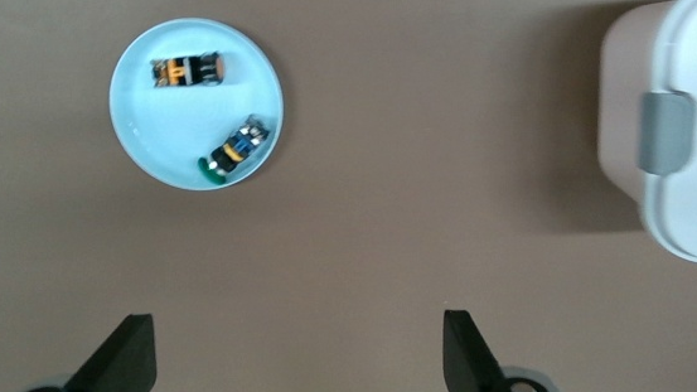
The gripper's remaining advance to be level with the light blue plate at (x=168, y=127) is 38 centimetres.
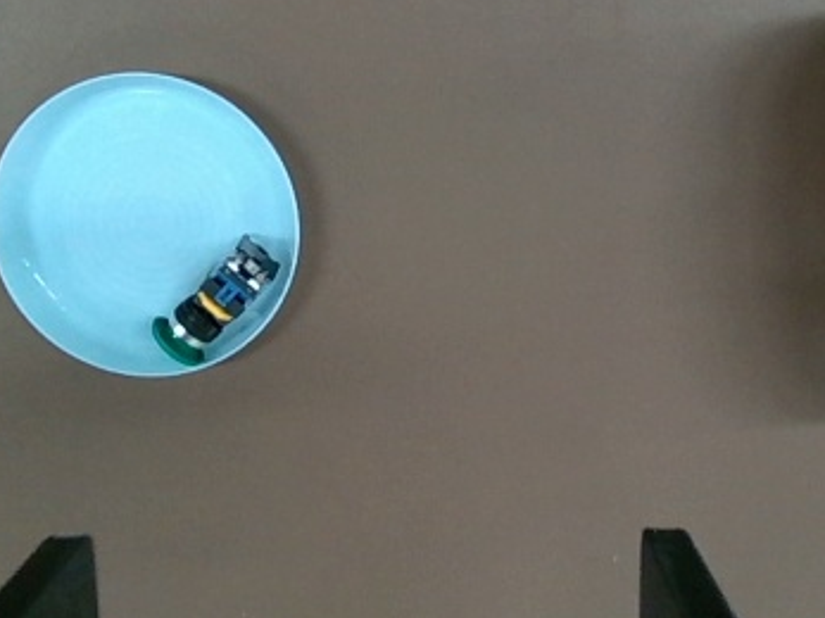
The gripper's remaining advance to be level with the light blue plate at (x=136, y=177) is 40 centimetres.
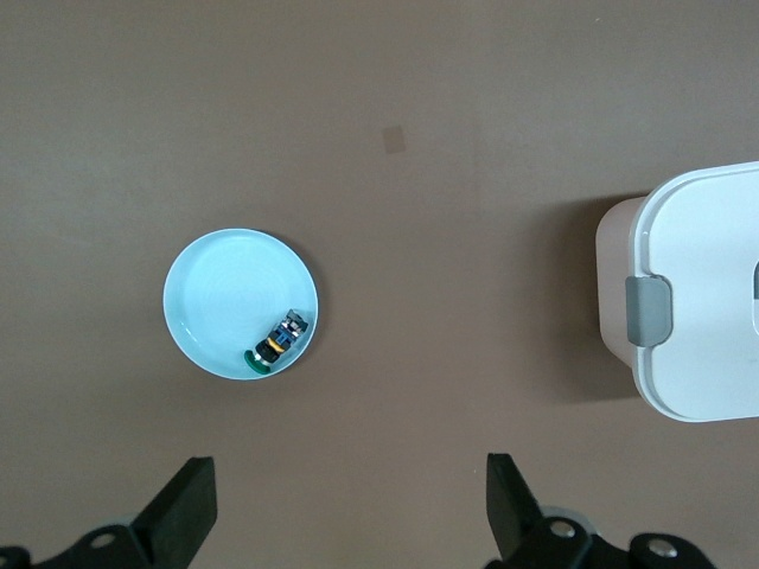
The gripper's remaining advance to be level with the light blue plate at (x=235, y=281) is 40 centimetres.
